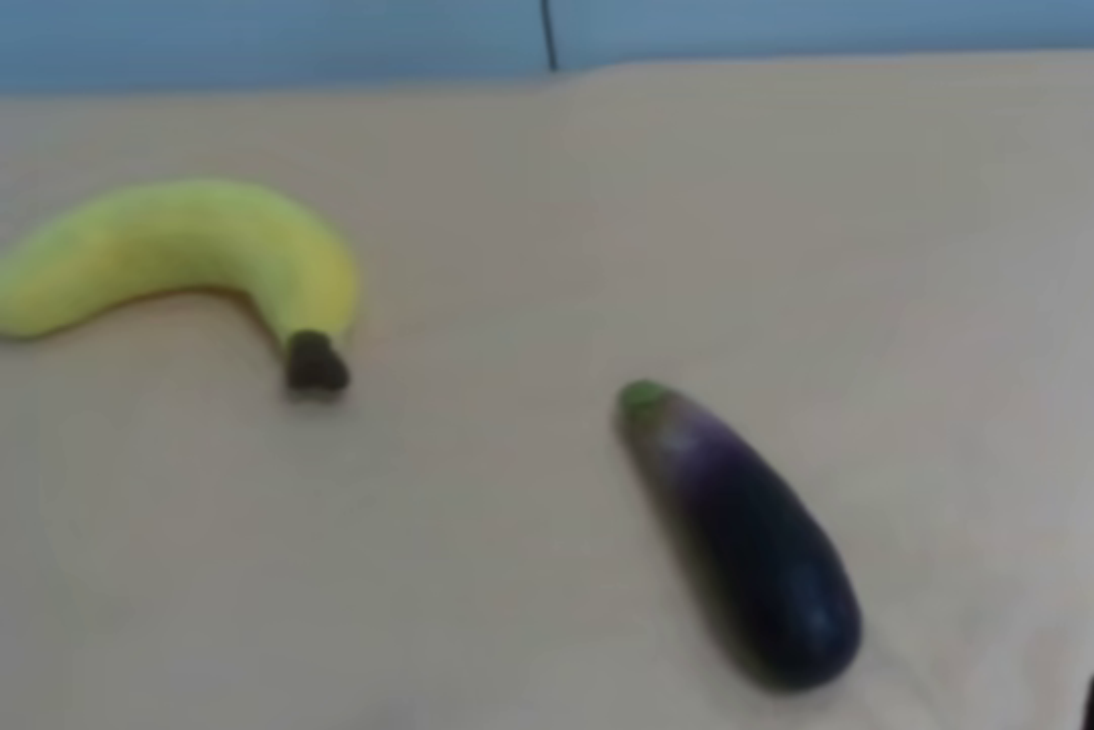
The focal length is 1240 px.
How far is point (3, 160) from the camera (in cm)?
69.3
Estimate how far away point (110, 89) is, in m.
0.737
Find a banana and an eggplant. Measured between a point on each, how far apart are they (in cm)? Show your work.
Banana: at (185, 251), depth ≈ 58.4 cm
Eggplant: at (747, 534), depth ≈ 45.4 cm
Gap across the image ≈ 28.5 cm
Depth gap = 58.4 - 45.4 = 13.0 cm
Straight-line distance = √(gap across the image² + depth gap²) = √(28.5² + 13.0²) = 31.3 cm
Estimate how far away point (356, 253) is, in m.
0.622
